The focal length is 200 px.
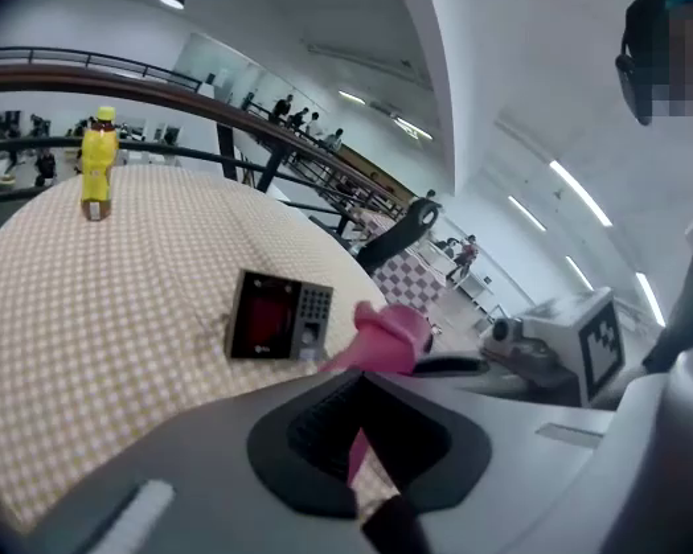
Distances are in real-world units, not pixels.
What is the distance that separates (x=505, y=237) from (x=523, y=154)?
301.1 cm

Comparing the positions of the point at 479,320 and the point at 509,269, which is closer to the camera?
the point at 479,320

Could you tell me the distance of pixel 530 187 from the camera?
3.846m

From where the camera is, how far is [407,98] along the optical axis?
13.078ft

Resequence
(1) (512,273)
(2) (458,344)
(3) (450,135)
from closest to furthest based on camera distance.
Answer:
(3) (450,135)
(2) (458,344)
(1) (512,273)

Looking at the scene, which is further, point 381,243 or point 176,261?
point 381,243

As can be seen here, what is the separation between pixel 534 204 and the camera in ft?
14.183

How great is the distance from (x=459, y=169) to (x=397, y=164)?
110.23 inches

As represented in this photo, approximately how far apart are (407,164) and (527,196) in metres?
3.893

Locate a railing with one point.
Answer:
(56, 57)

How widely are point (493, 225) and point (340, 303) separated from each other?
7105mm

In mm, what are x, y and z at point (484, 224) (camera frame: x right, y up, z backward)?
(4504, 1739, -5567)

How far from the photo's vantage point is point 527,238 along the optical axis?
198.34 inches

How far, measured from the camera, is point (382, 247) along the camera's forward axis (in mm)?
1183

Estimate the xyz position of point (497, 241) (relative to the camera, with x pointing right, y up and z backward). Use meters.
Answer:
(4.979, 1.178, -5.513)

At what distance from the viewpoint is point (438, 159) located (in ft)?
17.975

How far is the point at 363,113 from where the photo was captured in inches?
230.58

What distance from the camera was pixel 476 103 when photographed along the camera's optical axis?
6.264 feet
